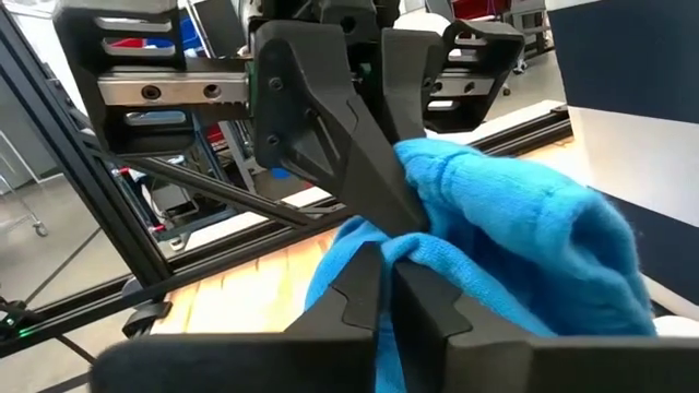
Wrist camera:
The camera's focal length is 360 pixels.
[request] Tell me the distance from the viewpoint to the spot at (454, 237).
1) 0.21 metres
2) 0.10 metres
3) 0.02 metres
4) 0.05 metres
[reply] 2
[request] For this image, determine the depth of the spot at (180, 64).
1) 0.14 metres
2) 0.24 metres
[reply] 1
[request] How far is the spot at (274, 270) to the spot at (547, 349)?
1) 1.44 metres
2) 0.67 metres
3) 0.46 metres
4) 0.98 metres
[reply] 3
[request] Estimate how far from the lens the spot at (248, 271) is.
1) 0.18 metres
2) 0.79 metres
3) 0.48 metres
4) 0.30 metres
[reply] 3
